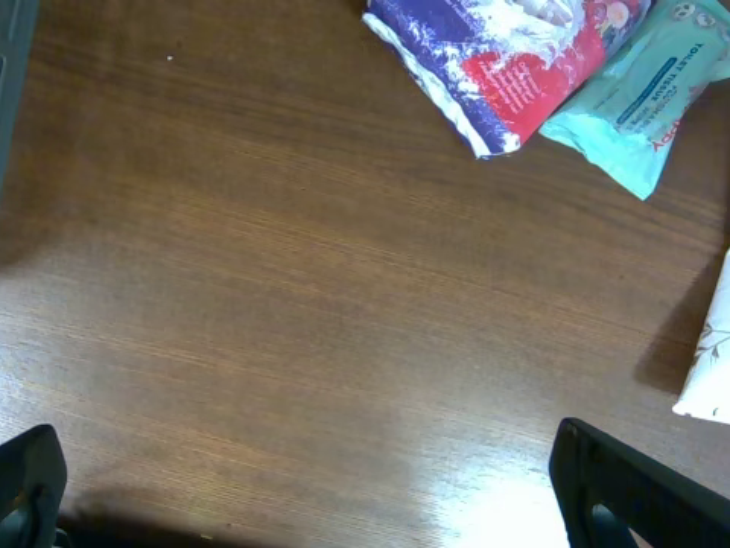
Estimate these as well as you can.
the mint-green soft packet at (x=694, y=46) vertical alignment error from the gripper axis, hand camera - 6.6cm up
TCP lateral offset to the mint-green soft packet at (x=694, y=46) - 23.9cm right
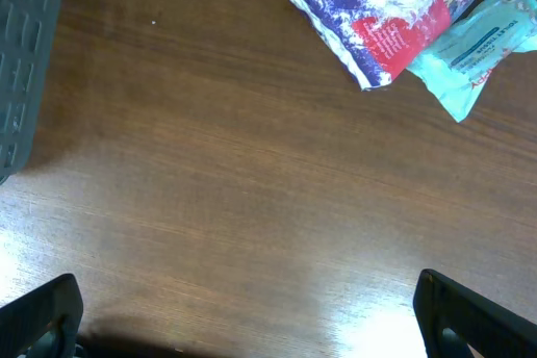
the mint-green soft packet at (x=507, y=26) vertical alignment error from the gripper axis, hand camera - 5.7cm up
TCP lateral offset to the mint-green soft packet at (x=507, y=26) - 23.4cm right
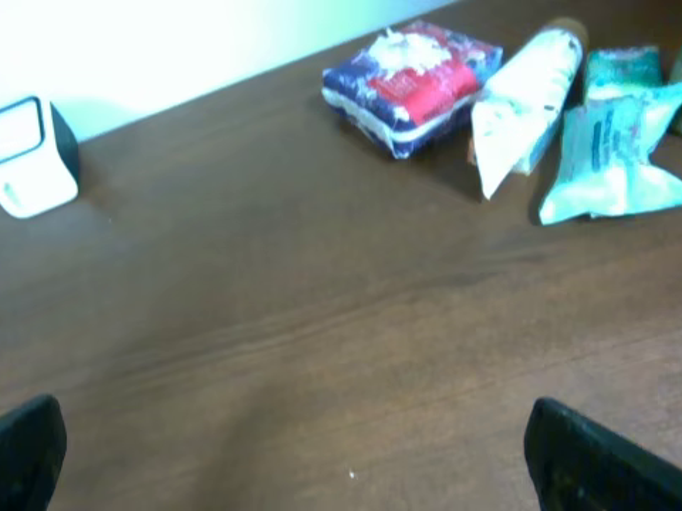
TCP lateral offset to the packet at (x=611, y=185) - 21.5cm right
